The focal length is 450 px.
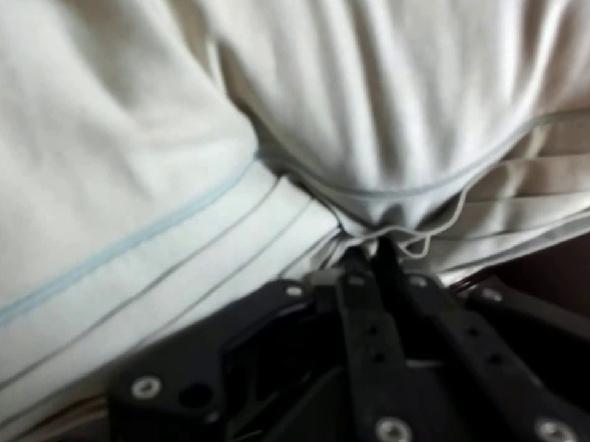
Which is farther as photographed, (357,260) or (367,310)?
(357,260)

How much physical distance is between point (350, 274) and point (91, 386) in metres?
0.07

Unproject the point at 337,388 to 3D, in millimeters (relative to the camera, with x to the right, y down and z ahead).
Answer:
(8, 33, 88)

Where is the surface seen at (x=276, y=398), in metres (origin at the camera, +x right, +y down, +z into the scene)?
(-0.005, 0.045, 0.114)

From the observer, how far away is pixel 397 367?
0.09 meters

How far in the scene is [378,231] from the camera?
14.9cm

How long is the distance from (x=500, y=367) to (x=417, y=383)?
1.7 centimetres

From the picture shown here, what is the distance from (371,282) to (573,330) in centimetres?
4.8

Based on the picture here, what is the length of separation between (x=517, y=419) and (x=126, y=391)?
2.63 inches

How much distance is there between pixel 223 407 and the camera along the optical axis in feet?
0.28

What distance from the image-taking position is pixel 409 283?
0.422 ft

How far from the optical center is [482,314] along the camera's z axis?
119 millimetres

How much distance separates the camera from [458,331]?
0.10 metres

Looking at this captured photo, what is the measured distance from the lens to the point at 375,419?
0.07 meters

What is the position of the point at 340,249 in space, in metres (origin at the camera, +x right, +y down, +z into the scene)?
(0.015, 0.009, 0.149)

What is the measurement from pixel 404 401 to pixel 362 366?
0.039ft

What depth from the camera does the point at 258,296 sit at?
4.62 inches

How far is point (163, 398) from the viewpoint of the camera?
0.08 metres

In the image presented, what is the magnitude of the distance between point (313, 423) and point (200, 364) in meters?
0.03
